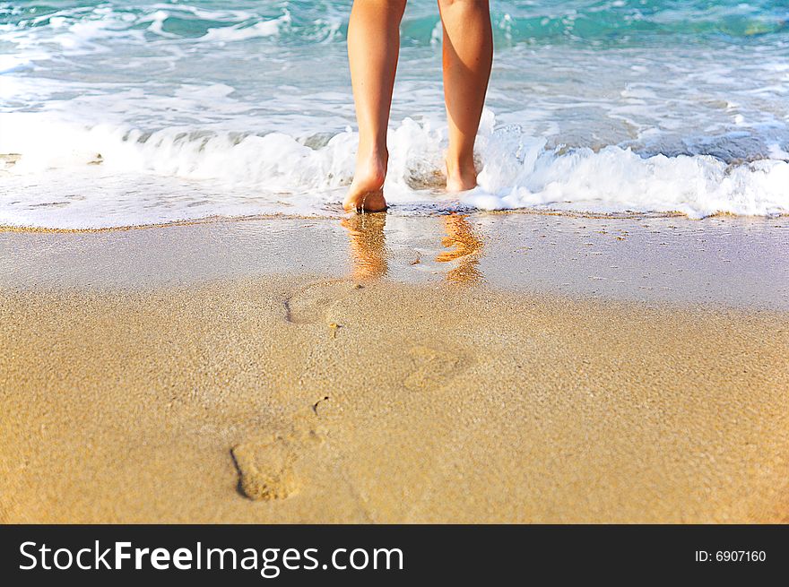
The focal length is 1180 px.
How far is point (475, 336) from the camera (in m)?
2.05
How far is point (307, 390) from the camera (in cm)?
187.0
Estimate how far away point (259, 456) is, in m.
1.74
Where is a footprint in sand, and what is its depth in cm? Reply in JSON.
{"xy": [275, 460], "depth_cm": 172.9}
